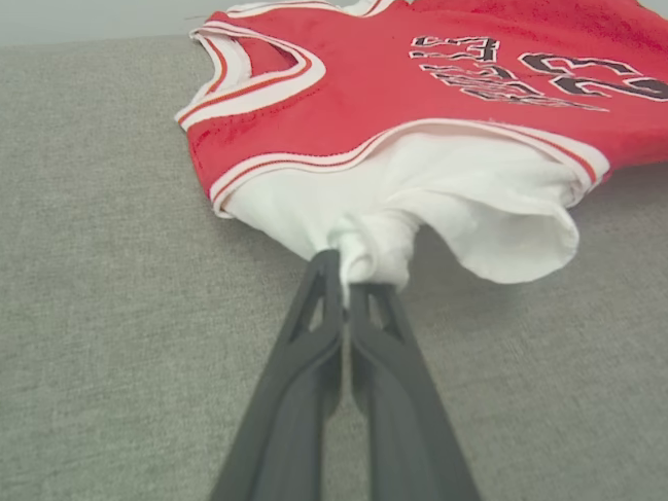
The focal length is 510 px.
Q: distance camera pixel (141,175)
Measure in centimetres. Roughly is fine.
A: 24
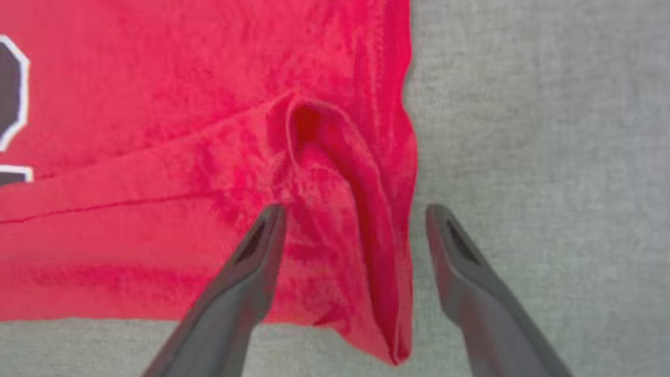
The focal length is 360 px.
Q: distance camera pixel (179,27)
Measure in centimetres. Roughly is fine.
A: 12
